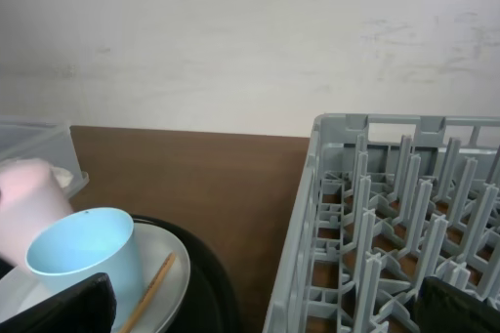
What planar nudge makes the fingers point straight at the plate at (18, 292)?

left: 24.2cm / down: 16.1cm

how far forward must the claw go to be level with the light-blue cup at (85, 247)

15.8cm

Would lining up on the small pink cup at (5, 224) mean heading right?

no

Sideways adjustment for the light-blue cup at (85, 247)?

left: 16.2cm

What advance is still needed to bring the fingertips level with the plate?

15.8cm

